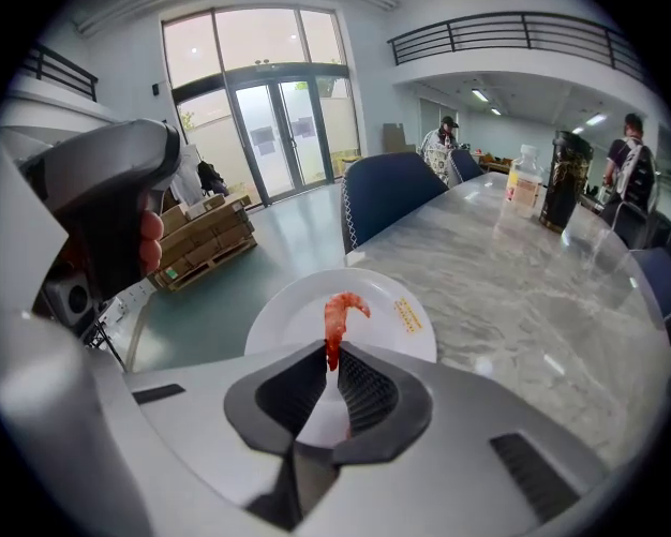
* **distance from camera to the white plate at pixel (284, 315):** 6.6 inches
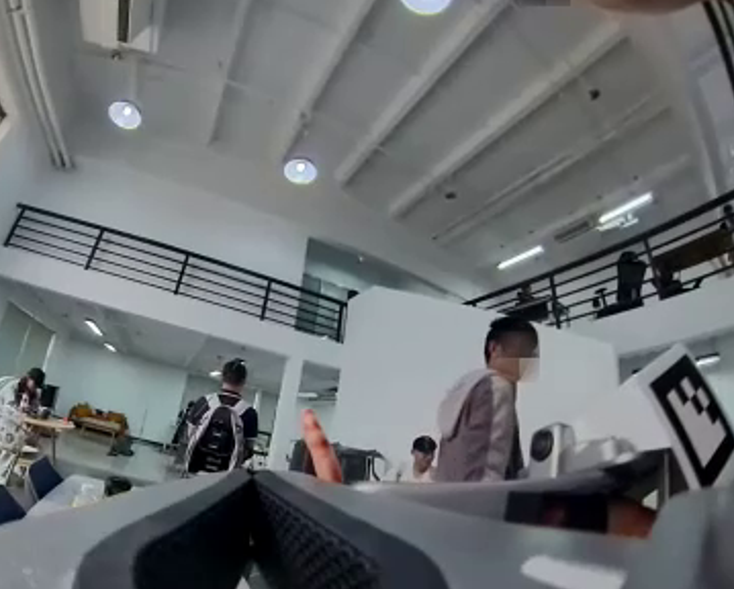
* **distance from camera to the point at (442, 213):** 264.4 inches
